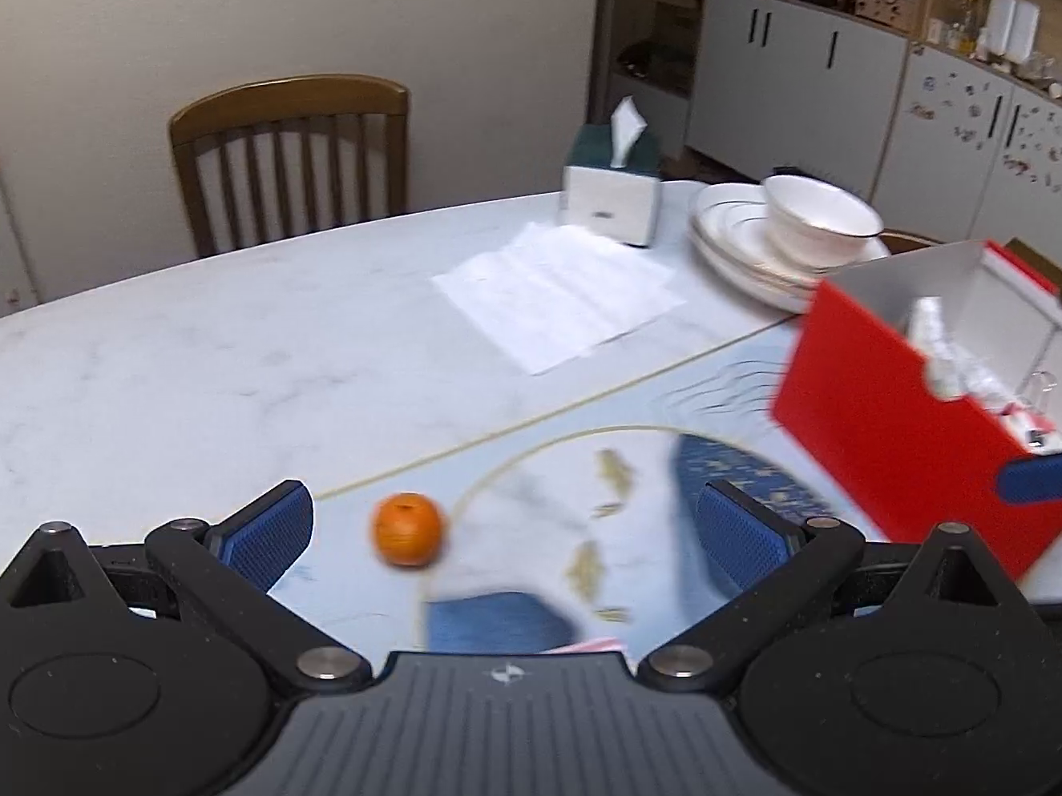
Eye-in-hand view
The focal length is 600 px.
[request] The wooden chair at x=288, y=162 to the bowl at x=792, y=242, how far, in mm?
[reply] 959 mm
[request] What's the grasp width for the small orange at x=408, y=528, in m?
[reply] 0.038 m
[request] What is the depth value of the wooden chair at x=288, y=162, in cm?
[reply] 109.0 cm
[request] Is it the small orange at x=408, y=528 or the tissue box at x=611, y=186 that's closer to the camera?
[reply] the small orange
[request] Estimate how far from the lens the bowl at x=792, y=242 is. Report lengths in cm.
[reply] 46.0 cm
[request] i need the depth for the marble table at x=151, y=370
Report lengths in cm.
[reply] 38.4 cm
